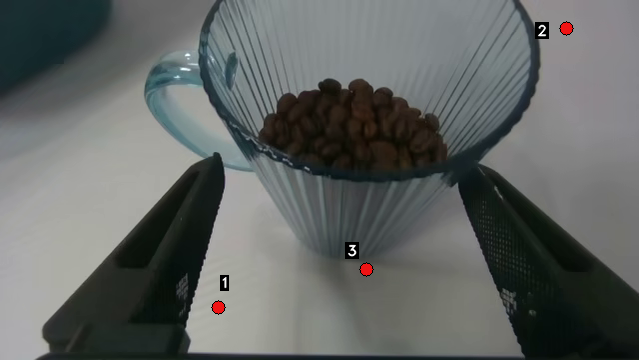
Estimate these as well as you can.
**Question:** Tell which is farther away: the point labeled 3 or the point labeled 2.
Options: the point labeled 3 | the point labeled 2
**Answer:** the point labeled 2

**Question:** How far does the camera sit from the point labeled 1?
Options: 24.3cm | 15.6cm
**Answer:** 15.6cm

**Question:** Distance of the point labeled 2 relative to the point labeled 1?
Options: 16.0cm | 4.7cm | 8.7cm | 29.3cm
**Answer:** 29.3cm

